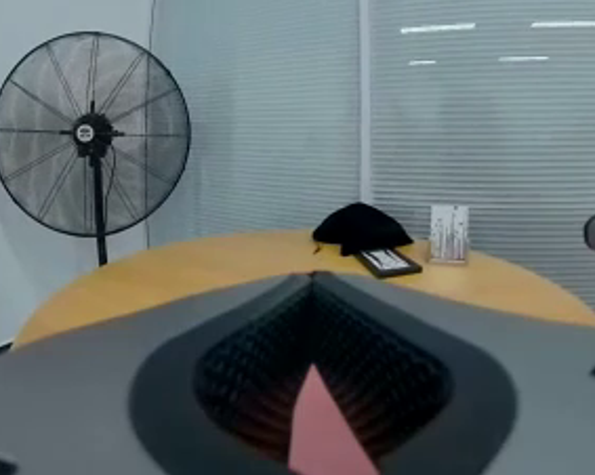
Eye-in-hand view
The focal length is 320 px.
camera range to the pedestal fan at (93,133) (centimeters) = 100.1
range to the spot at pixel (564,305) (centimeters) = 50.2
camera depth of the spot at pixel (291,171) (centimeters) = 114.5
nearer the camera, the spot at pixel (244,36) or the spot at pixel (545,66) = spot at pixel (545,66)
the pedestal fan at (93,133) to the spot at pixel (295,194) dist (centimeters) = 78.0
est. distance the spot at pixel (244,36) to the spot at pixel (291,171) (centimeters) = 57.4
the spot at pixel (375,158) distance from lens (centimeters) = 101.8
